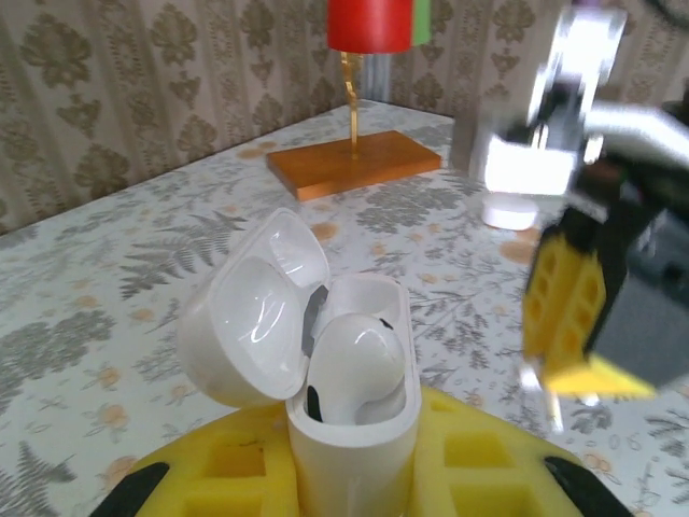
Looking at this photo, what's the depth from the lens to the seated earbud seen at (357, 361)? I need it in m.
0.066 m
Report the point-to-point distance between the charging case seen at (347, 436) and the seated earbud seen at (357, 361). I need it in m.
0.012 m
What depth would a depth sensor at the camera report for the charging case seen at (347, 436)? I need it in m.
0.058 m
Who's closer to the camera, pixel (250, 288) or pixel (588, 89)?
pixel (250, 288)
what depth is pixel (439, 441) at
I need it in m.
0.066 m
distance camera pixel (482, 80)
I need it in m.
0.753 m
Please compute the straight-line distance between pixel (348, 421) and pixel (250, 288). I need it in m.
0.026 m
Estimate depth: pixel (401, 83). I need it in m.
0.856 m
